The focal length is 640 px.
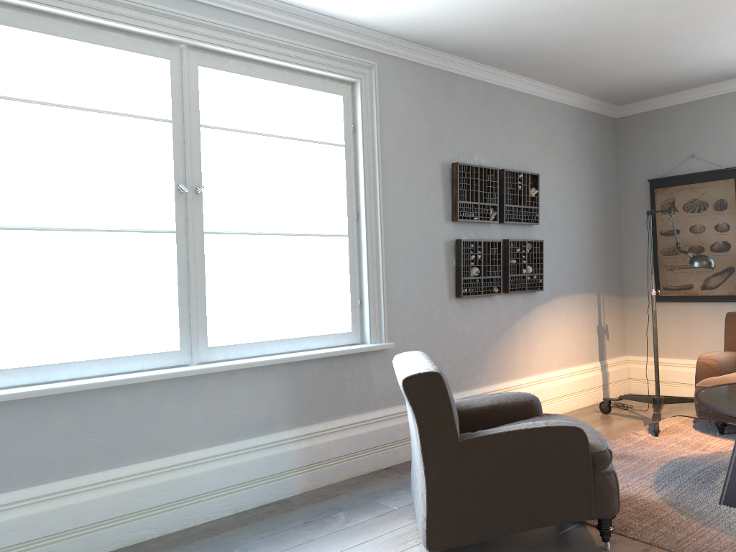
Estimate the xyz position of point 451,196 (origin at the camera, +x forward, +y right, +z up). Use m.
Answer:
(4.55, 0.60, 0.54)

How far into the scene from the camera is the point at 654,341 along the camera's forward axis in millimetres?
4854

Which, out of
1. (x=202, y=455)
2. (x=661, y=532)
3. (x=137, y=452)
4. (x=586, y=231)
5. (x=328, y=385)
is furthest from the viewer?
(x=586, y=231)

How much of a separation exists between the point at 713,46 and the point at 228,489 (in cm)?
435

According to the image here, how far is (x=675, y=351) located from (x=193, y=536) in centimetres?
460

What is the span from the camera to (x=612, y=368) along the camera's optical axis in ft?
19.4

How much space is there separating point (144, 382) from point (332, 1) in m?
2.27

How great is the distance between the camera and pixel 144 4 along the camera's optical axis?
3065 mm

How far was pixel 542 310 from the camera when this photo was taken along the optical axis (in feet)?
17.2

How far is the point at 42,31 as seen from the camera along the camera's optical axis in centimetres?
283

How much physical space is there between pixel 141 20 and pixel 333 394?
225cm

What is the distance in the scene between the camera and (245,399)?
340 cm

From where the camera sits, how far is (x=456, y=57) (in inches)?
178

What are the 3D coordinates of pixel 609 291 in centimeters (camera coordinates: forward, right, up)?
(598, 227, -18)

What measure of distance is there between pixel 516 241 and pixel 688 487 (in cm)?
214

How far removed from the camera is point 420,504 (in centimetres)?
278

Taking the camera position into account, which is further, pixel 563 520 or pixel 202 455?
pixel 202 455

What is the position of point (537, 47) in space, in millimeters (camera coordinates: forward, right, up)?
(4411, 1171, 1551)

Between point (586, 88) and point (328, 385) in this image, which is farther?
point (586, 88)

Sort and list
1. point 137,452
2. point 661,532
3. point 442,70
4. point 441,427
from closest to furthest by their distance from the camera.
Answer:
point 441,427 → point 661,532 → point 137,452 → point 442,70

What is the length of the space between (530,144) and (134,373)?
11.9 feet

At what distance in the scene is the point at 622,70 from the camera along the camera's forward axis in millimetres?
4992

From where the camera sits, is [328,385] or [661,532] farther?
[328,385]
